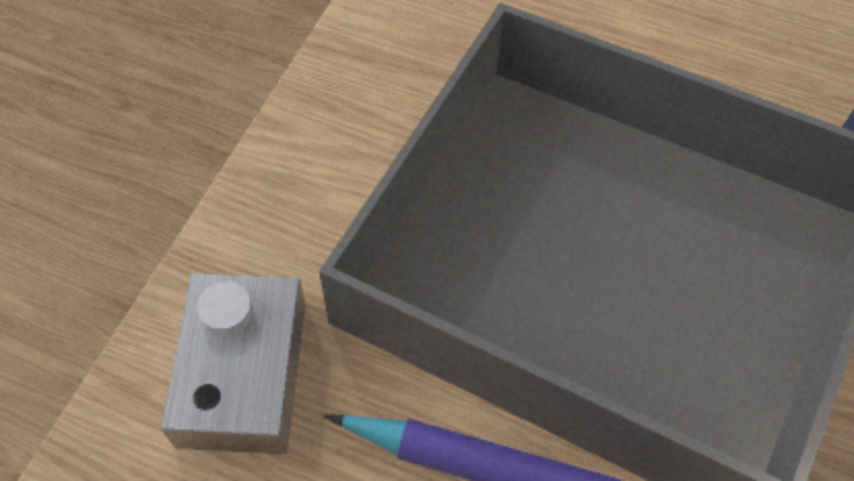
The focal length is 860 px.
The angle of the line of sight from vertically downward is 32°.
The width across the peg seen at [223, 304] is 2.1cm.
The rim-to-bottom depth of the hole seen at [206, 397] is 1.9cm.
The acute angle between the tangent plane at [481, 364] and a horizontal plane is 90°.
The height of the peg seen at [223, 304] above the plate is 0.6cm.
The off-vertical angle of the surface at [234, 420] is 90°.
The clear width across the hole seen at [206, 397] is 1.1cm.
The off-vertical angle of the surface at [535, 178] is 90°.
